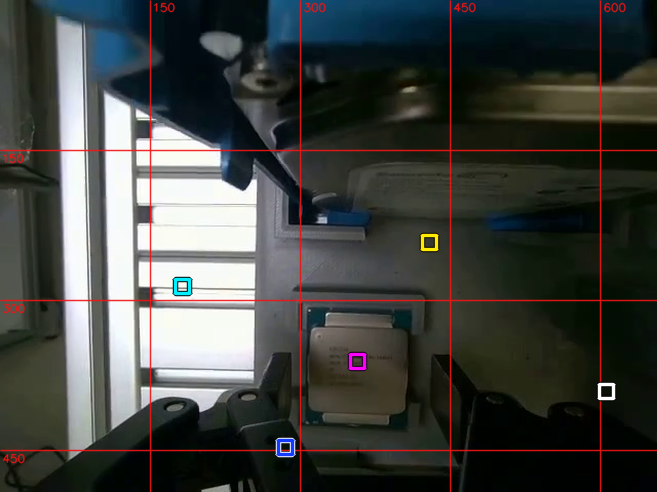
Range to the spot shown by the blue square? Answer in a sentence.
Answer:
The distance from the camera to the spot shown by the blue square is 7.9 centimetres.
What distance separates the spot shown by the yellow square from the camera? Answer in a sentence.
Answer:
The camera depth at the spot shown by the yellow square is 18.0 centimetres.
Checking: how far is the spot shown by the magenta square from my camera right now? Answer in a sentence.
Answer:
Seen from the camera, the spot shown by the magenta square lies at a depth of 17.2 centimetres.
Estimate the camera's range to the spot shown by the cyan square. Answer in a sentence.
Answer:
The spot shown by the cyan square has a depth from the camera of 19.5 centimetres.
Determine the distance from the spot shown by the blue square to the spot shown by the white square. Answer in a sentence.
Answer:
The distance of the spot shown by the blue square from the spot shown by the white square is about 17.1 centimetres.
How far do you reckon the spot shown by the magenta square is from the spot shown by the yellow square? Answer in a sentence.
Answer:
As the crow flies, the spot shown by the magenta square to the spot shown by the yellow square is 6.1 centimetres.
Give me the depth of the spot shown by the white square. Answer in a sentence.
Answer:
The spot shown by the white square lies at roughly 18.1 centimetres from the camera.
